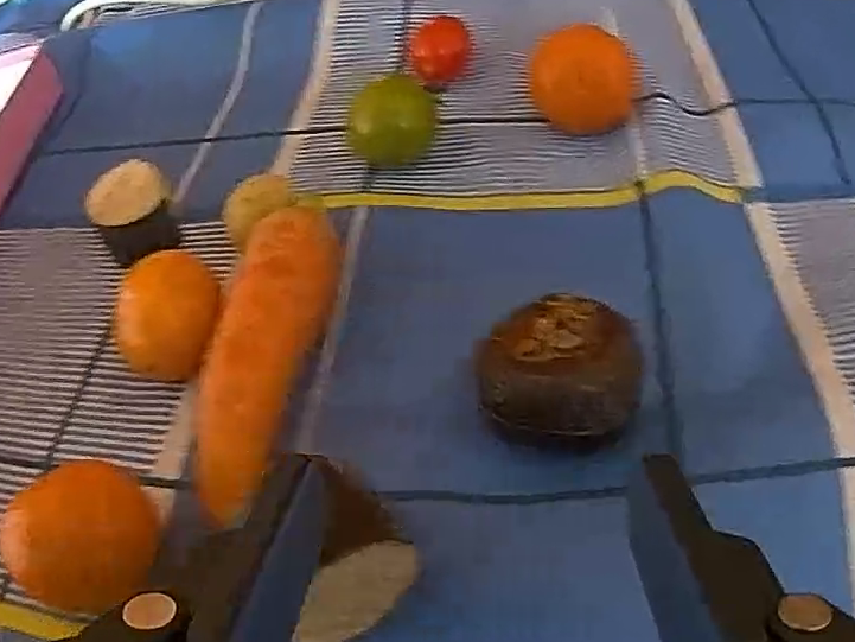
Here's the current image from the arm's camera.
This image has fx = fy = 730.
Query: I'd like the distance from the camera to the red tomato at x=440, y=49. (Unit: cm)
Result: 28.3 centimeters.
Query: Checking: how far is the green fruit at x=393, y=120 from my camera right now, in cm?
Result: 24.4 centimeters.
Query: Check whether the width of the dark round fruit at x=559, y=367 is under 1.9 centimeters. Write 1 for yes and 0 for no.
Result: 0
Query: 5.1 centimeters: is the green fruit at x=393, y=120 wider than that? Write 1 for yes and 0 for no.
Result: 0
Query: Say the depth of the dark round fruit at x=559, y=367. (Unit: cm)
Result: 16.6 centimeters.
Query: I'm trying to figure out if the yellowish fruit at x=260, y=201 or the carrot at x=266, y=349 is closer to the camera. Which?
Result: The carrot.
